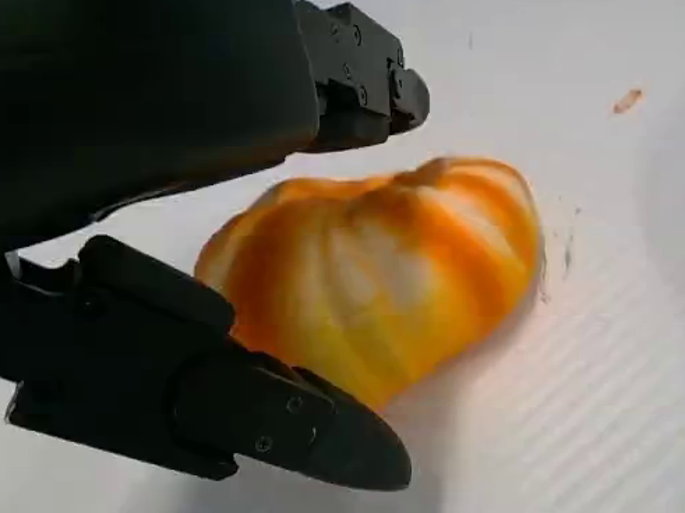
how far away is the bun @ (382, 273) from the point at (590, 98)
5 inches
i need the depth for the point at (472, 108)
10 inches
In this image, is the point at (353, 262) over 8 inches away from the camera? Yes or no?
No
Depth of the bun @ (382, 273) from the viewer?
5 inches
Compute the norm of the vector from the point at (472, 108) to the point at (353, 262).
5 inches
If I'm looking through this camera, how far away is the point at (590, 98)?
9 inches
